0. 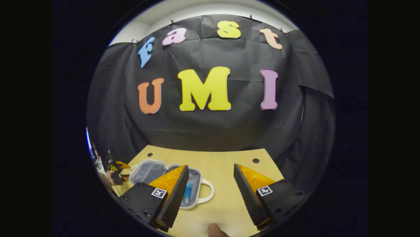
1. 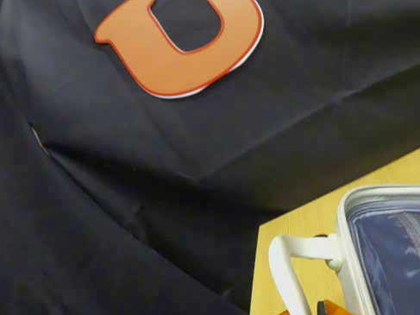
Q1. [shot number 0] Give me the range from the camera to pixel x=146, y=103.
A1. 31.3 in

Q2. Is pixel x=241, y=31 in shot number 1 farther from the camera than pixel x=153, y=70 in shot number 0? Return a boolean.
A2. False

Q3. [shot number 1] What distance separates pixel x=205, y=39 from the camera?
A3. 16.2 in

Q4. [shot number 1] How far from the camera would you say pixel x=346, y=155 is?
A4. 16.6 in

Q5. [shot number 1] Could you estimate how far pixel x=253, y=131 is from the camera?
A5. 17.6 in

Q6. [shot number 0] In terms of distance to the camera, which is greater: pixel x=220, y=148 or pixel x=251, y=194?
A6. Pixel x=220, y=148

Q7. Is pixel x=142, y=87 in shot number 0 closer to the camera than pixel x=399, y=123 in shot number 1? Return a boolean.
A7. False

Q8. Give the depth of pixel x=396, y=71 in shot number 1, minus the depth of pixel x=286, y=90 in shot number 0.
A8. -10.7 in

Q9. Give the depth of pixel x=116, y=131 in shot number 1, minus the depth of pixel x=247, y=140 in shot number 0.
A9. -10.8 in

